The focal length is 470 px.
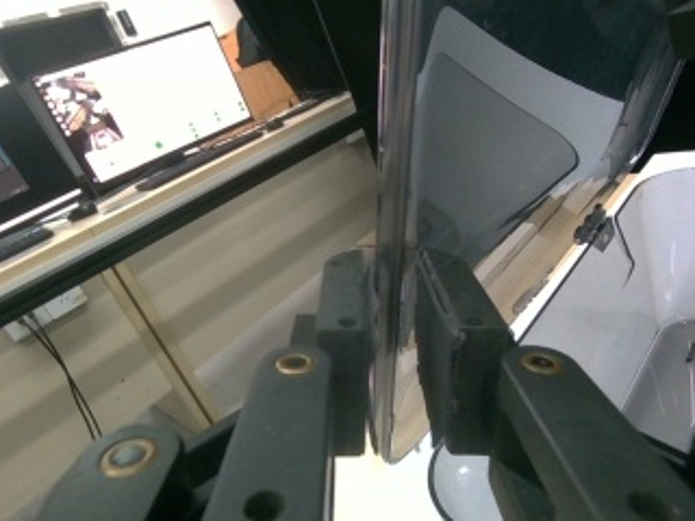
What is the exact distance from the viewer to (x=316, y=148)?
110.6 cm

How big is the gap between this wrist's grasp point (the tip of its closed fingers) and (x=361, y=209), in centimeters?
162.0

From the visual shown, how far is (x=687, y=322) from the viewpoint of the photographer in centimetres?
28.4

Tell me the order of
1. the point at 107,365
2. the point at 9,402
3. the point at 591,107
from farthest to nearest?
the point at 107,365
the point at 9,402
the point at 591,107

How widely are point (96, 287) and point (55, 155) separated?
18.59 inches

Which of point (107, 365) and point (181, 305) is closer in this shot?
point (107, 365)

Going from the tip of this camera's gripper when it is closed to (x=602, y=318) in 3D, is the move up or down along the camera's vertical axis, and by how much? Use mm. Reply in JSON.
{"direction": "down", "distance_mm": 21}

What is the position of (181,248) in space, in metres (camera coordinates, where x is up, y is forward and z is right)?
(0.033, 1.305, -0.461)

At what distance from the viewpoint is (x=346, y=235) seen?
1692 mm

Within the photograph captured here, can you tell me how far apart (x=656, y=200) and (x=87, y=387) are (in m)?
1.243

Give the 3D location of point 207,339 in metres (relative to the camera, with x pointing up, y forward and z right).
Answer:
(-0.234, 1.386, -0.413)

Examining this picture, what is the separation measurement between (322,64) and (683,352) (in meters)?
1.671

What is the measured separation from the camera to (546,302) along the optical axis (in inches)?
7.61

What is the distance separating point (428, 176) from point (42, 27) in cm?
428.5

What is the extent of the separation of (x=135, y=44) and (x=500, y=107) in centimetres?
159.9

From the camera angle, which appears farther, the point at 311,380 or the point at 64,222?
the point at 64,222

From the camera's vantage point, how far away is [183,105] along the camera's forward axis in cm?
153.9

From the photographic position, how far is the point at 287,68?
1912mm

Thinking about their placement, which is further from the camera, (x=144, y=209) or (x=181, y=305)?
(x=181, y=305)

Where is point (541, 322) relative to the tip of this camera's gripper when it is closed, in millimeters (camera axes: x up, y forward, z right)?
(-17, 76, 69)

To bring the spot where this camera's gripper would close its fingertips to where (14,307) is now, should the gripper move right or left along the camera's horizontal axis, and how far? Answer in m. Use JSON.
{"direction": "left", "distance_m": 0.544}

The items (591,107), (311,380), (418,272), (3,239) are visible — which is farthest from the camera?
(3,239)

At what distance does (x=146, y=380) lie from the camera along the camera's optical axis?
1251 millimetres

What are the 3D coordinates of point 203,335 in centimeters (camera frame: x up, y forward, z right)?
(-21.9, 137.4, -42.2)

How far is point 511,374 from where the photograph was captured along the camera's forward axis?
0.069 m

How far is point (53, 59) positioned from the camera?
11.249 feet

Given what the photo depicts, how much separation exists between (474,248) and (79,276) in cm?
84.3
